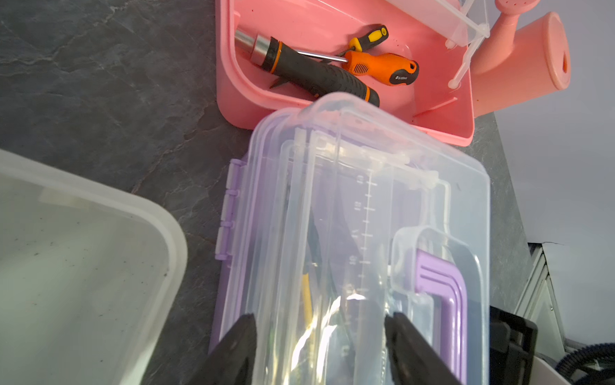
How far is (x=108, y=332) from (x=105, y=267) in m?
0.036

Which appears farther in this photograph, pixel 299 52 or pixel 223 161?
pixel 299 52

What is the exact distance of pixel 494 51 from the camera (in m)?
0.301

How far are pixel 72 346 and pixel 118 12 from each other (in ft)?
0.645

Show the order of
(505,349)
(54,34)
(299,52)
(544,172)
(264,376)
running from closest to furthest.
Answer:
(264,376) < (54,34) < (505,349) < (299,52) < (544,172)

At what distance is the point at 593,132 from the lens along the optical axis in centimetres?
38.6

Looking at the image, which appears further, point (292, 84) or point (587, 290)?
point (587, 290)

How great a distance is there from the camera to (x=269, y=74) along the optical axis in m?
0.212

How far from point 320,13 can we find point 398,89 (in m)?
0.124

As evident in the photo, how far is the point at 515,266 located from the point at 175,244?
59.5 cm

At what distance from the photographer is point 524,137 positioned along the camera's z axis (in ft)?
1.483

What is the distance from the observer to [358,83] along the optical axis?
0.221m

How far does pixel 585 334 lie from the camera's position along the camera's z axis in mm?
534

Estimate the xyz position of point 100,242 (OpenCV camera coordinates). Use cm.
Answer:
(-12.5, 2.8, 14.6)

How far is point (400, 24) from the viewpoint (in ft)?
0.907

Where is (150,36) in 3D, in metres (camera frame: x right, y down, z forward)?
(-0.111, -0.103, 0.171)

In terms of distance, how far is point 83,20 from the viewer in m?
0.154

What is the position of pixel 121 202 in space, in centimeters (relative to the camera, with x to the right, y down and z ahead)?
(-7.4, 0.4, 9.6)

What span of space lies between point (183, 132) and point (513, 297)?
0.603 metres

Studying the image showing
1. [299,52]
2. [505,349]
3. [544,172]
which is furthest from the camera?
[544,172]

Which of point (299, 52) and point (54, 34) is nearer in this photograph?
point (54, 34)

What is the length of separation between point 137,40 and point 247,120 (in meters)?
0.089

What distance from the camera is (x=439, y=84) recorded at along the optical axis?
0.910 ft
